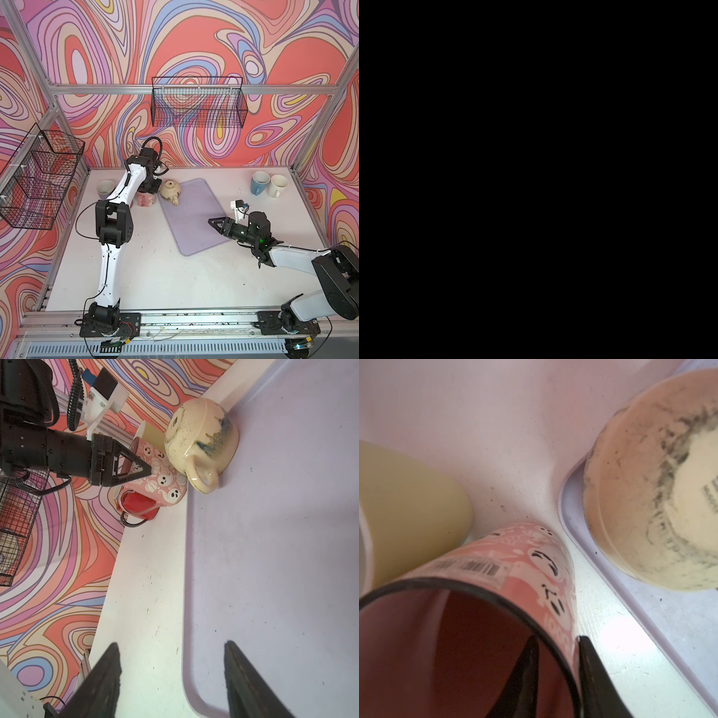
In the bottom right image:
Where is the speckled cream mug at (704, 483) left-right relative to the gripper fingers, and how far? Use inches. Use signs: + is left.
-2.1

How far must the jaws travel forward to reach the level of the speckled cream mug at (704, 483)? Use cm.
1.0

